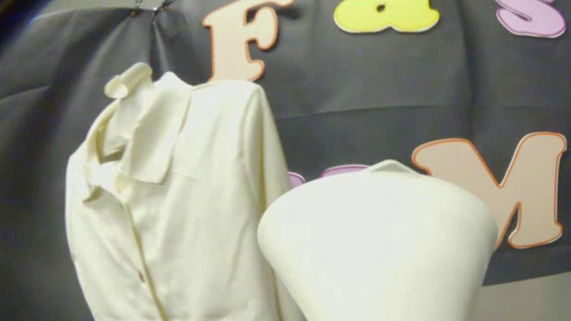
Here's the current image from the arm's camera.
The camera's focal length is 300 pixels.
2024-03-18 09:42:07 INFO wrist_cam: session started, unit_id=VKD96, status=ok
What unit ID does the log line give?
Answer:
The unit ID is VKD96.
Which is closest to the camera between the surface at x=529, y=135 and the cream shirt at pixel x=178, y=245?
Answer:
Checking the surface at x=529, y=135 against the cream shirt at pixel x=178, y=245, the one with less depth is the cream shirt at pixel x=178, y=245.
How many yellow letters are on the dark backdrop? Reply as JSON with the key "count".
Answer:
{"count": 1}
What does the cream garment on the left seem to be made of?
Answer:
It seems to be made of woven fabric.
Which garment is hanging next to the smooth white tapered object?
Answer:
a cream collared shirt
